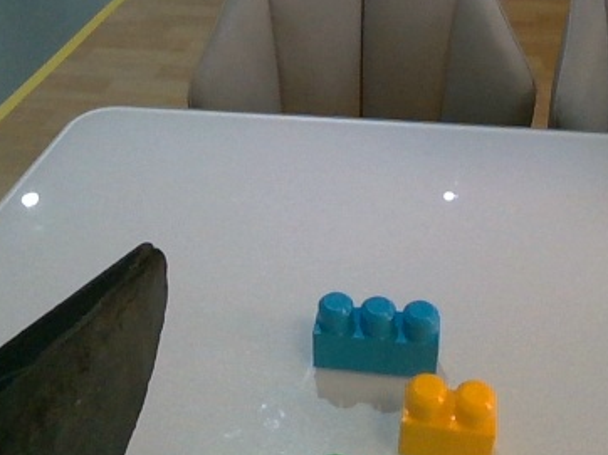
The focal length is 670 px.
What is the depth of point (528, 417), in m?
0.487
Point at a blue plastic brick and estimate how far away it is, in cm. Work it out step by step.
Location: (380, 339)
Edge pixels: (315, 328), (437, 341)
Size in pixels = √((437 − 315)² + (341 − 328)²) = 123 px
Real size ≈ 9.1 cm
Distance from the camera = focal length × real size / size in pixels = 670 × 9.1 / 123 = 49.6 cm
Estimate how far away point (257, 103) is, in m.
0.943
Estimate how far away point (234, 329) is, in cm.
55.8
